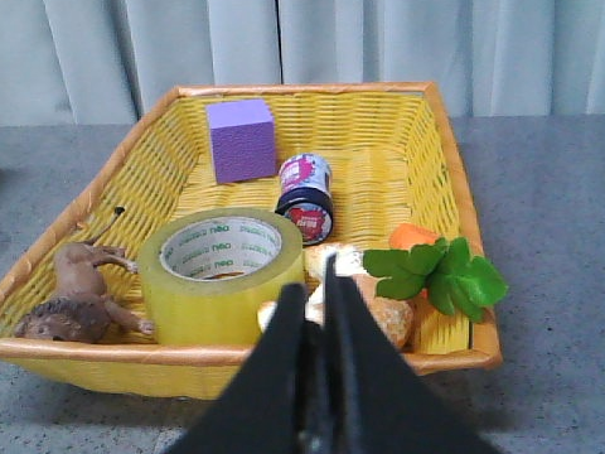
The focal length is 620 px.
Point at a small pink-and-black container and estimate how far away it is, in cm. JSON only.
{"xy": [308, 198], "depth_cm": 49.1}
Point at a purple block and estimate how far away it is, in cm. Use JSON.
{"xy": [241, 138], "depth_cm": 58.2}
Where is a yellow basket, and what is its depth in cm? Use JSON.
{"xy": [453, 186], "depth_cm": 45.6}
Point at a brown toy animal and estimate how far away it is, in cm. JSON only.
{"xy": [72, 299], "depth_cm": 37.8}
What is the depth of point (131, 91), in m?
0.819
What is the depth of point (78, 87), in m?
0.799
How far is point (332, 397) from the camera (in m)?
0.094
